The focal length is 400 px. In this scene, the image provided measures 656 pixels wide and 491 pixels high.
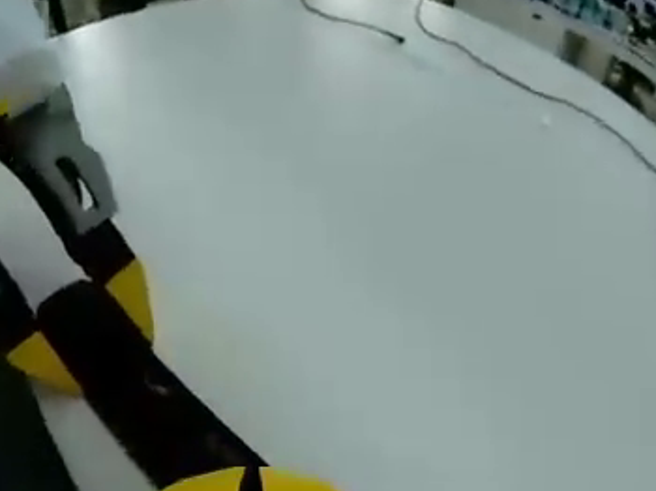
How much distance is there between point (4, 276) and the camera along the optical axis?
0.124 metres

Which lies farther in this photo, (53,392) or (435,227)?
(435,227)

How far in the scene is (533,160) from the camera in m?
0.383

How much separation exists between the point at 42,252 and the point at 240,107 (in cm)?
23.1

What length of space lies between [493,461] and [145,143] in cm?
34.5

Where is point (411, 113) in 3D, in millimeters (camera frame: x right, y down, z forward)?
(93, -140, 402)

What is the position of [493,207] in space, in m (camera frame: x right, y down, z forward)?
(0.140, -0.033, 0.311)

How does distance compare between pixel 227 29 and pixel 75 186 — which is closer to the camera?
pixel 75 186

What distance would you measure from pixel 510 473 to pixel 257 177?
0.259 metres

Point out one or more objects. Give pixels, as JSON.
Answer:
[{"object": "dark cable", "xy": [471, 55]}]

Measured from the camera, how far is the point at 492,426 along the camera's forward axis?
0.184 metres

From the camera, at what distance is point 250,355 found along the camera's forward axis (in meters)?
0.194

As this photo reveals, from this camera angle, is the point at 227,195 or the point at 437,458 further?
the point at 227,195

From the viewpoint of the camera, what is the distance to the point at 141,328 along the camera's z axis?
0.175 meters

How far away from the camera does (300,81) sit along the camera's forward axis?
0.422 m

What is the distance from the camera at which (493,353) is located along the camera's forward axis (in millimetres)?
216

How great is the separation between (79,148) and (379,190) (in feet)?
0.704

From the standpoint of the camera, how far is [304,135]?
0.339 meters
